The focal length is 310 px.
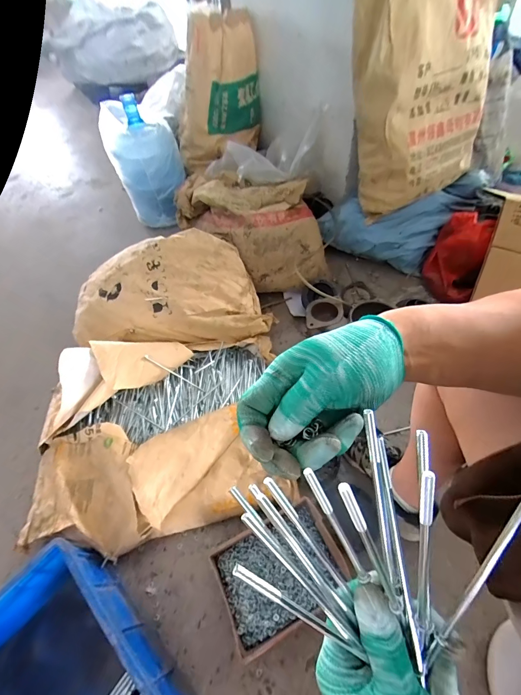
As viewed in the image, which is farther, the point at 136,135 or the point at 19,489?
the point at 136,135

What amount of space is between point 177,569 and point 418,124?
1.271 m

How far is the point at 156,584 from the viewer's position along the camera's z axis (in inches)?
25.69

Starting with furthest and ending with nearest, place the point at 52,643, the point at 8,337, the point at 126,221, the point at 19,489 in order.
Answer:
1. the point at 126,221
2. the point at 8,337
3. the point at 19,489
4. the point at 52,643

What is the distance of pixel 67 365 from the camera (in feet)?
2.426

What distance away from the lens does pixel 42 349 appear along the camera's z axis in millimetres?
1231

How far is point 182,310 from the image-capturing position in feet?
2.825

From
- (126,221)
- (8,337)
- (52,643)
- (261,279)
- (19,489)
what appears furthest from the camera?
(126,221)

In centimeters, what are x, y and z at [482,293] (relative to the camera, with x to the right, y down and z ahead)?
(61.0, -15.0, 85.7)

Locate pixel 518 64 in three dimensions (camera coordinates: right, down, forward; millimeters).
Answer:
(905, -992, 1095)

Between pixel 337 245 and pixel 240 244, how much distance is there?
0.416m

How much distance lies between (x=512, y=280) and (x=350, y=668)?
989mm

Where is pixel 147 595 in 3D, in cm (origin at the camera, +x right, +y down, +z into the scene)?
(-23.3, 51.2, 64.3)

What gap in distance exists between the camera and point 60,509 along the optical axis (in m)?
0.681

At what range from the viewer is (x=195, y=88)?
1.162m

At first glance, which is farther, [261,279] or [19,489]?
[261,279]

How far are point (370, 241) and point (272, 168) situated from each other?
1.382 feet

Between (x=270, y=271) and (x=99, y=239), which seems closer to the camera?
(x=270, y=271)

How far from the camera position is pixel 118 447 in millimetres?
721

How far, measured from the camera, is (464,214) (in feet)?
3.445

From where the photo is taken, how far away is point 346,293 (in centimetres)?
111.7

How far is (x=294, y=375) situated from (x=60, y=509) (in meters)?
0.721

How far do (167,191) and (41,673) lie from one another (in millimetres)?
1449
